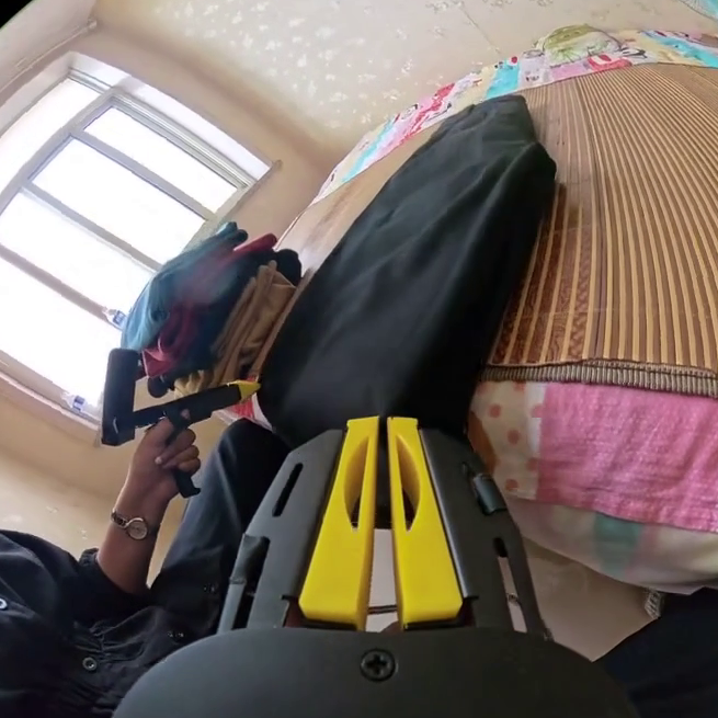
When the point at x=419, y=437 and the point at x=160, y=283 are compared by distance to the camera, the closer is the point at x=419, y=437.
The distance between the lens and the point at x=554, y=231 is 22.0cm.
The estimated distance from the point at x=554, y=231 to the point at x=519, y=259 is 5.1cm.
Measured from the camera, the point at x=519, y=259 is 21.5cm away.
The point at x=455, y=505 has a depth from the camera of 7.3cm.
